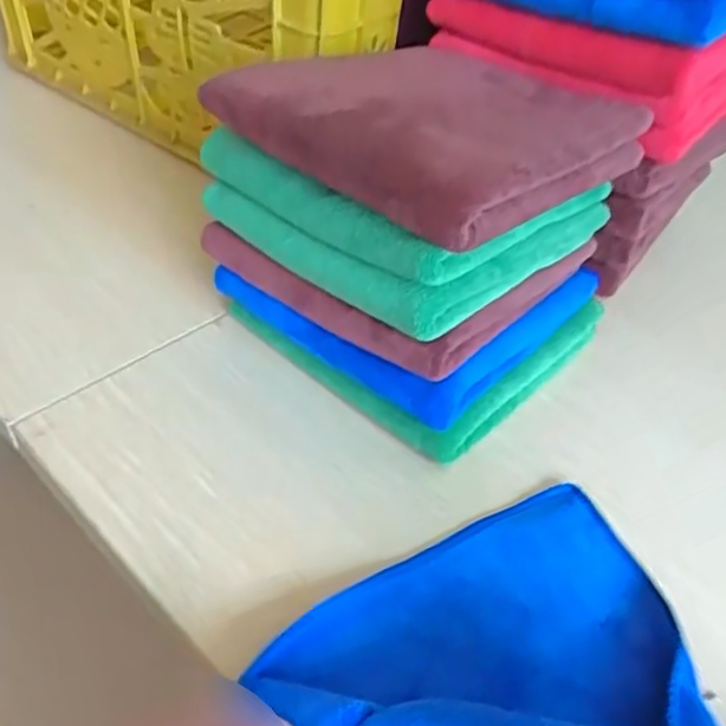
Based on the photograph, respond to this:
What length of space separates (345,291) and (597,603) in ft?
0.65

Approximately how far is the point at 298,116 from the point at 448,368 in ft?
0.47

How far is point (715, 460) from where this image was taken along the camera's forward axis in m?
0.46

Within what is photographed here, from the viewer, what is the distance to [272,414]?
1.491 ft

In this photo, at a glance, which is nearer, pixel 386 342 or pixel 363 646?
pixel 363 646

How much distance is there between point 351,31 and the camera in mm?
504

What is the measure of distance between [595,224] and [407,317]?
15.0cm

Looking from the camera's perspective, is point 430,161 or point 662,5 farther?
point 662,5

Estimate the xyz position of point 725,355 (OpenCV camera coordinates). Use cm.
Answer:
(25.4, -0.5, 52.7)

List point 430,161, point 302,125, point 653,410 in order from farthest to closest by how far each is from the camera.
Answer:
point 653,410
point 302,125
point 430,161

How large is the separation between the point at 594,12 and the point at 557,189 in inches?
5.91

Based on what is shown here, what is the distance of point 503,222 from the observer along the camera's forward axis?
33.5 cm

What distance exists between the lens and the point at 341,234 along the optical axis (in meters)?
0.37

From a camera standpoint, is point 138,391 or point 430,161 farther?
point 138,391

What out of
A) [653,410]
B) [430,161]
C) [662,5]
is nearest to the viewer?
[430,161]

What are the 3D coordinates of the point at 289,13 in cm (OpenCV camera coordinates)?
(-4.6, -21.9, 47.2)

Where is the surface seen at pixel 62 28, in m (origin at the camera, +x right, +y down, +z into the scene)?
(-0.275, -0.305, 0.687)

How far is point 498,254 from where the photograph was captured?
14.66 inches

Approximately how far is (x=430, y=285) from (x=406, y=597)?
0.15 meters

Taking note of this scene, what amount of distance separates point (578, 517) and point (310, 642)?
155 millimetres

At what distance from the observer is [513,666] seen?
1.125 ft

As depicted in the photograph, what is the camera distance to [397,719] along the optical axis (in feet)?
0.93

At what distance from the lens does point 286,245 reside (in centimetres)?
40.9
